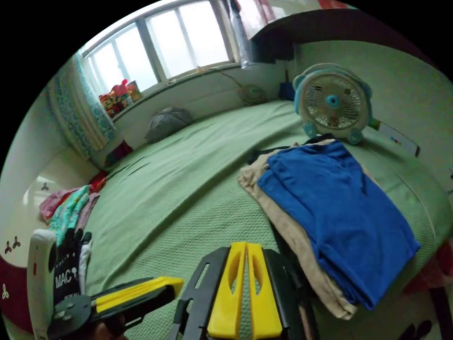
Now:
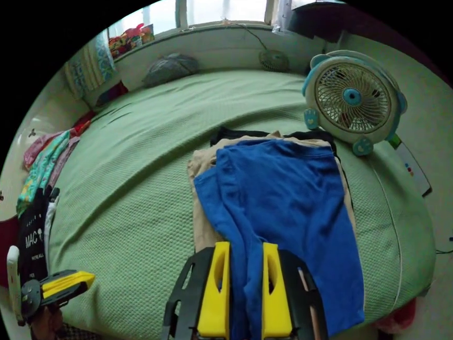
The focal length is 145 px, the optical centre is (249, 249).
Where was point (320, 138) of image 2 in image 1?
[326, 138]
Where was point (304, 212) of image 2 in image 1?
[344, 182]
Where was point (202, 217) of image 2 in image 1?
[274, 205]
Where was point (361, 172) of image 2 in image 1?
[363, 154]
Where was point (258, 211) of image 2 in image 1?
[317, 187]
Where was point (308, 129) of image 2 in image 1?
[310, 138]
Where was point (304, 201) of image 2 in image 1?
[340, 176]
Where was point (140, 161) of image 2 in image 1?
[186, 190]
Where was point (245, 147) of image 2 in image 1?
[284, 153]
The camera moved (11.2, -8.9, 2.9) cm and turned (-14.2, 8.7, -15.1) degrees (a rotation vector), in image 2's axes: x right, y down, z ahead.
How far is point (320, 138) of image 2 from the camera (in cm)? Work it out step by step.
In image 1: (326, 138)
Lens distortion: too large to triangulate
Estimated depth ≈ 25.6 cm
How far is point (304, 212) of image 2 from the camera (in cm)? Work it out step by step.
In image 1: (344, 182)
Lens distortion: too large to triangulate
Estimated depth ≈ 21.3 cm
